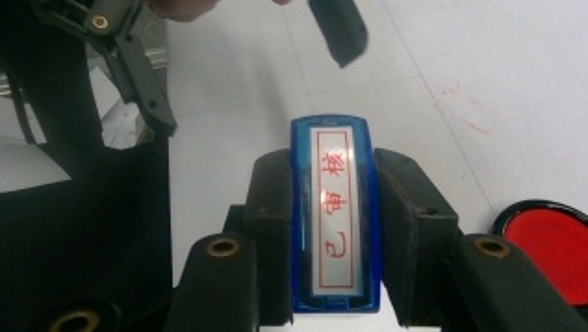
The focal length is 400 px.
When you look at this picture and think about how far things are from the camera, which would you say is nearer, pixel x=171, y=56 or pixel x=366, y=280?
pixel x=366, y=280
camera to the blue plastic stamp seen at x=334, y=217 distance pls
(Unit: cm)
8.6
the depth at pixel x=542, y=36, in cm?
33.8
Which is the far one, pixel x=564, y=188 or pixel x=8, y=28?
pixel x=8, y=28
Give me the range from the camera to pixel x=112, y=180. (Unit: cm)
32.4
